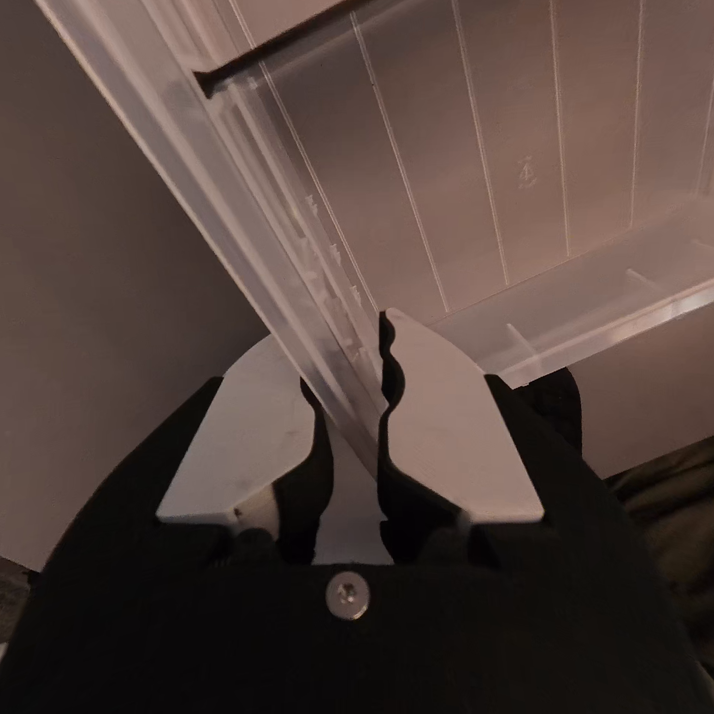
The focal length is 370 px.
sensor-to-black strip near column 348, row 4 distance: 11 centimeters
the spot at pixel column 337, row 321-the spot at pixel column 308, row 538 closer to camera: The spot at pixel column 337, row 321
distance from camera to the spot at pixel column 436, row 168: 15 centimeters
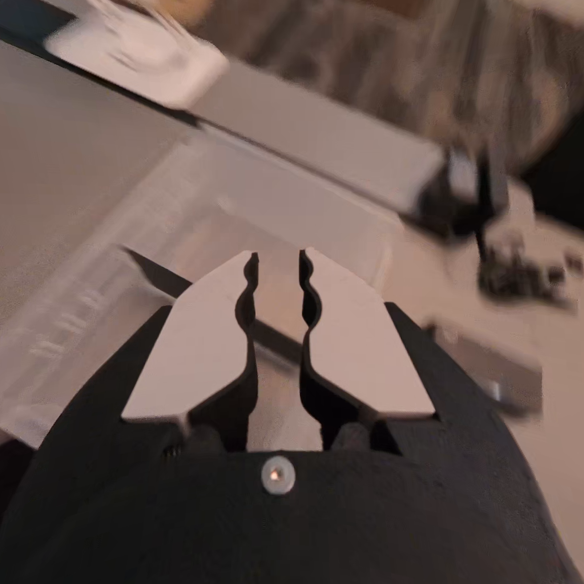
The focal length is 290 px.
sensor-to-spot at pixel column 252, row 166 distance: 29 centimeters
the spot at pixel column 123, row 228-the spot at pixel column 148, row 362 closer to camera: The spot at pixel column 148, row 362
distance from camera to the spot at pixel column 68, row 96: 39 centimeters
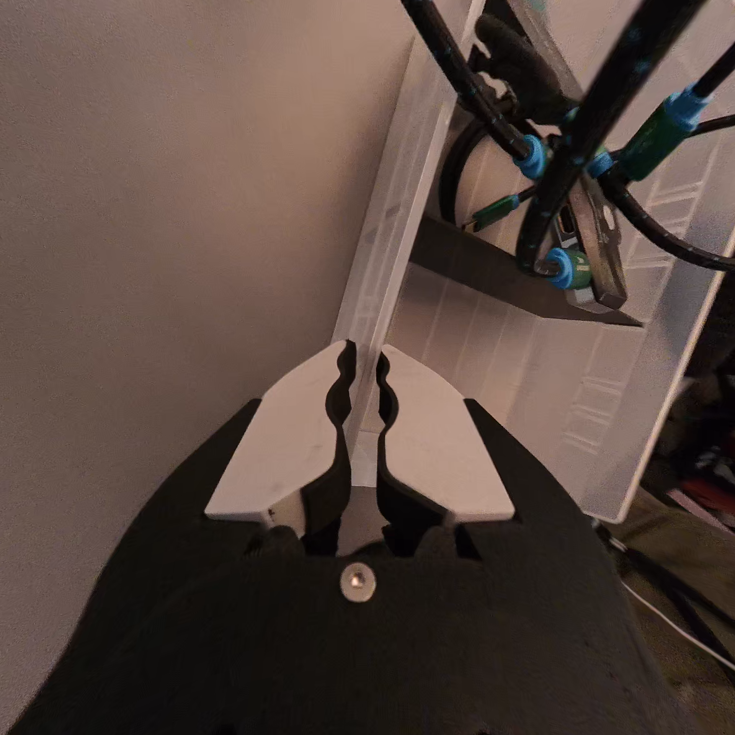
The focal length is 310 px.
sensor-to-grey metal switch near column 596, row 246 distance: 14 centimeters
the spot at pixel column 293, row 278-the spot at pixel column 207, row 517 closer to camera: The spot at pixel column 207, row 517
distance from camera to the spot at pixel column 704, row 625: 30 centimeters
